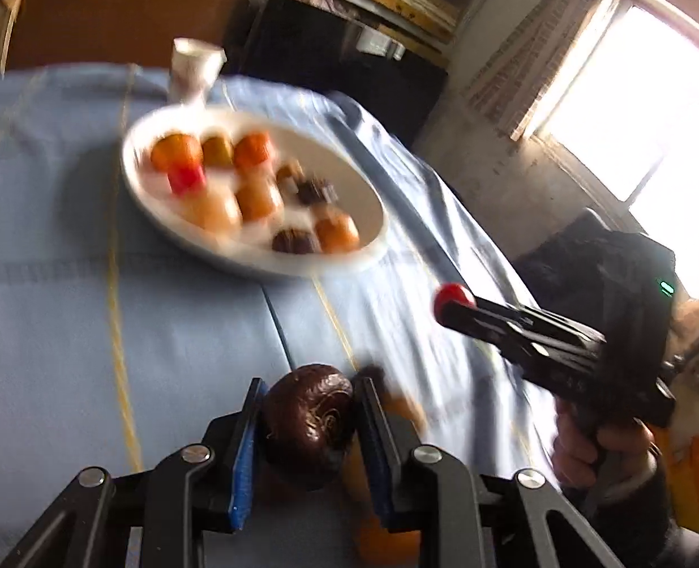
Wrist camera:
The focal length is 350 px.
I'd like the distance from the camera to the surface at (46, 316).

14.8 cm

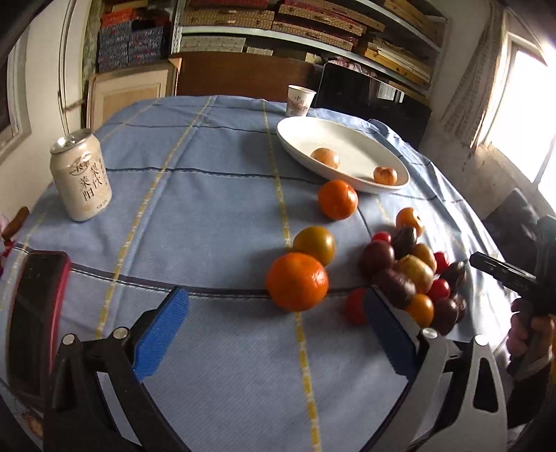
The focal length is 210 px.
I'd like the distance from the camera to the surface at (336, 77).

103.5 cm

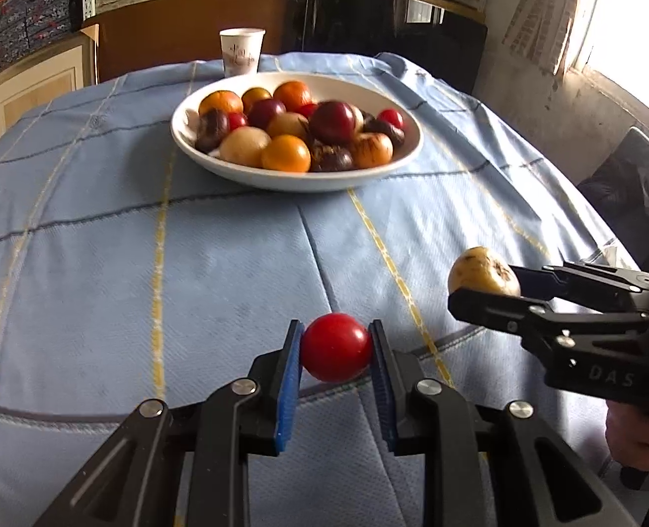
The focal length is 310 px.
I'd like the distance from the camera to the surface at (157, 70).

43.2 cm

